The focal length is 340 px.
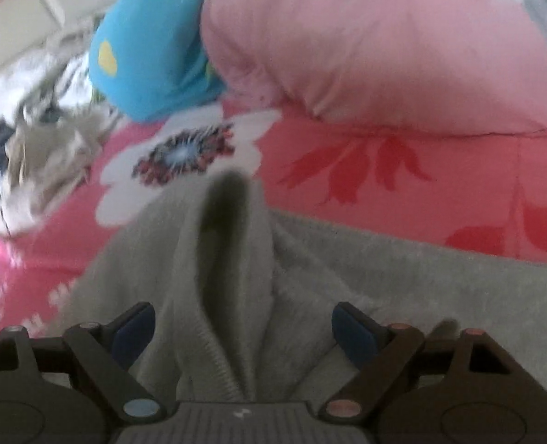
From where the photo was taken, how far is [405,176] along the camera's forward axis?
0.28 metres

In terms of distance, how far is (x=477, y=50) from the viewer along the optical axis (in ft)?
0.65

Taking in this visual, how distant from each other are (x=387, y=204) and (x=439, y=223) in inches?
1.84

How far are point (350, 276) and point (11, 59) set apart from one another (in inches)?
40.49

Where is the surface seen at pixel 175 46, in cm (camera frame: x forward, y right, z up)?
(35.2, -10.9, 20.7)

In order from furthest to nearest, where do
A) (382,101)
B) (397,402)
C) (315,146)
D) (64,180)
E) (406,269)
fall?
(64,180)
(315,146)
(382,101)
(406,269)
(397,402)

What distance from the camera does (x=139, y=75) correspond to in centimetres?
38.2

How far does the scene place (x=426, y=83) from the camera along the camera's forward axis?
22.4cm

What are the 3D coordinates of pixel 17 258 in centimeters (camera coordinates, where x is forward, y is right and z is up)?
(36.5, -34.3, -4.5)

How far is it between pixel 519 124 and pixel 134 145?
499 mm

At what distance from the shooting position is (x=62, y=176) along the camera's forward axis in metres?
0.48

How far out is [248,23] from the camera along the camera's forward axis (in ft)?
0.84

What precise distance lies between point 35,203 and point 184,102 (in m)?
0.27

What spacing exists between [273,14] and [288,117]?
0.15 m

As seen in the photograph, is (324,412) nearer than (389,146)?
Yes

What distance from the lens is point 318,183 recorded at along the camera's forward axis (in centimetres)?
31.2

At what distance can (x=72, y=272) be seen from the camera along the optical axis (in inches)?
12.73

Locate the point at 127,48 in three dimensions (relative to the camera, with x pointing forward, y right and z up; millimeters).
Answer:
(344, -168, 210)

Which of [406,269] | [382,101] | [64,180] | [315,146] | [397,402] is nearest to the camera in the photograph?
[397,402]

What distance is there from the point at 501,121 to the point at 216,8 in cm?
25.7

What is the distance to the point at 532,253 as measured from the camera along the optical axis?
7.90 inches

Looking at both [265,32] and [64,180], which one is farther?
[64,180]

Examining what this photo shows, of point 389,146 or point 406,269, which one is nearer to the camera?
point 406,269
